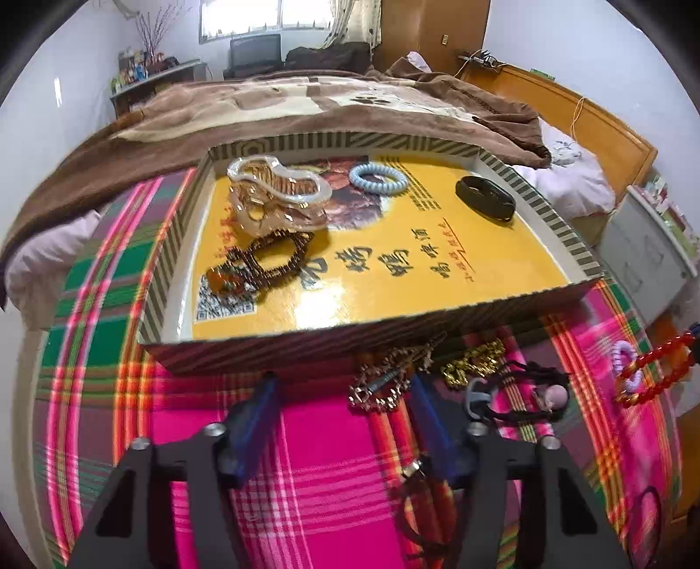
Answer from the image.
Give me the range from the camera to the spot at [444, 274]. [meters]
0.172
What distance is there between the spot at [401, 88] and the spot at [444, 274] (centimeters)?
137.8
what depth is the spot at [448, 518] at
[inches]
3.5
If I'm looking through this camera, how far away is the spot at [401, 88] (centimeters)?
100.4
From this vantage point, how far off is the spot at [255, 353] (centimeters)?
11.2
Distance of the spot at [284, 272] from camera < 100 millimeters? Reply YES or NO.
NO.
